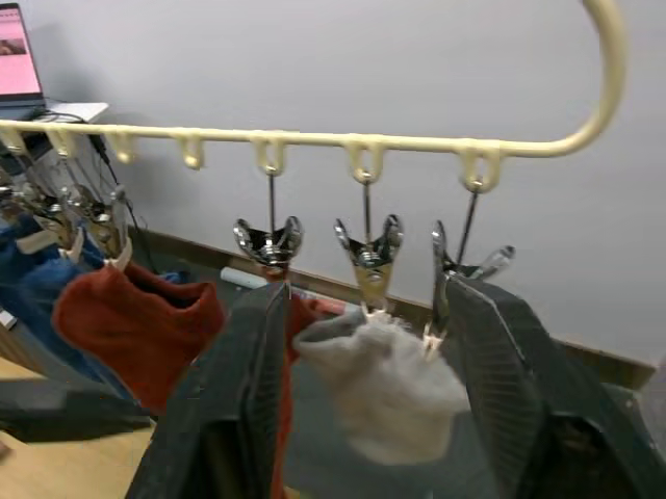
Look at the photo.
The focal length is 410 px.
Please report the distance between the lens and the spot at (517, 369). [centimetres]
Roughly 6.6 cm.
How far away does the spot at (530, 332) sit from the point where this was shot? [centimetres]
Roughly 7.1 cm.
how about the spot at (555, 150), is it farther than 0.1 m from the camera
Yes.
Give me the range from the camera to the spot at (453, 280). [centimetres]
Roughly 10.0 cm.
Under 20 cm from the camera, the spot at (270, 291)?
Yes.
